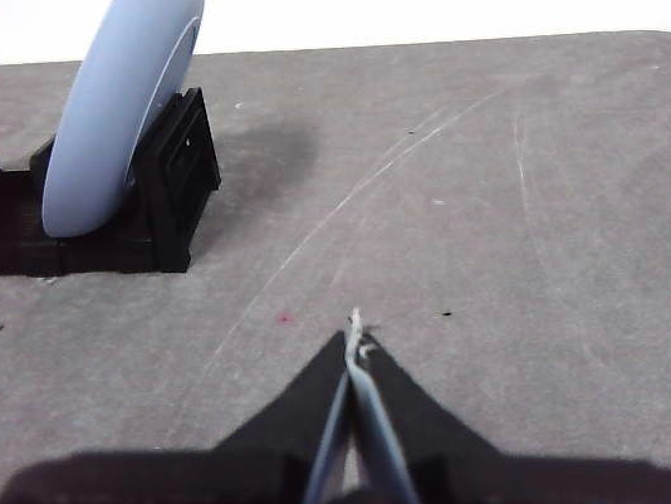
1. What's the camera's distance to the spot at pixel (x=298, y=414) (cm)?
9.0 centimetres
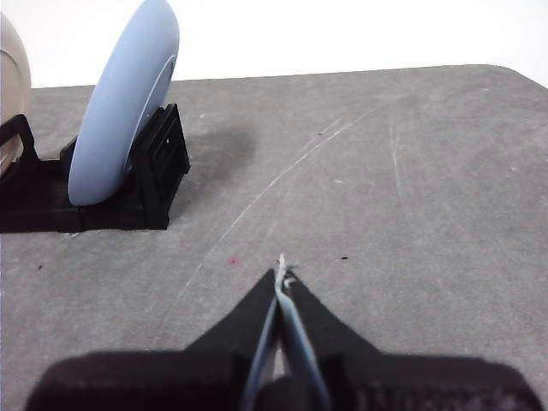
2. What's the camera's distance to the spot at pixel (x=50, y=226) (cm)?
35.6 centimetres
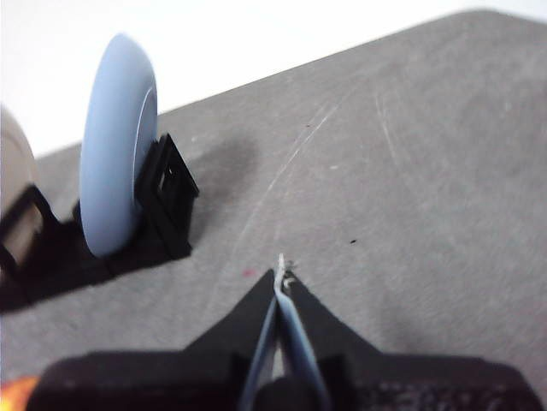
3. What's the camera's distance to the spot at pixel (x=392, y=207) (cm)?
32.7 centimetres
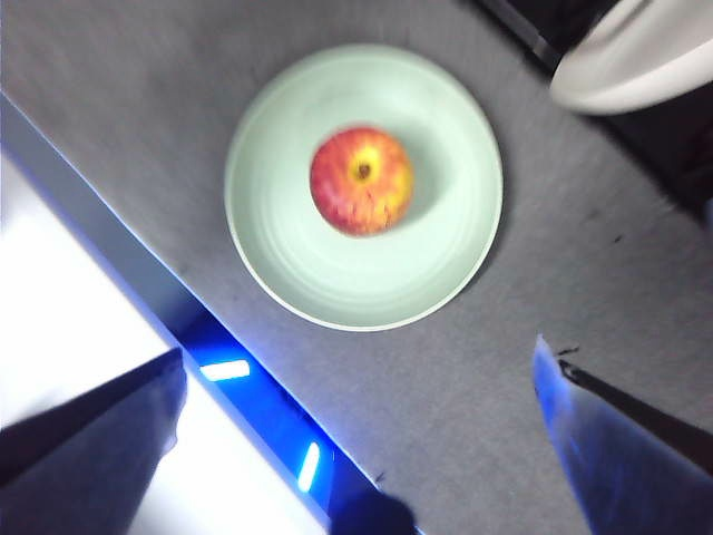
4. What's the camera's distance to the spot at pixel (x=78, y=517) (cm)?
8.6 centimetres
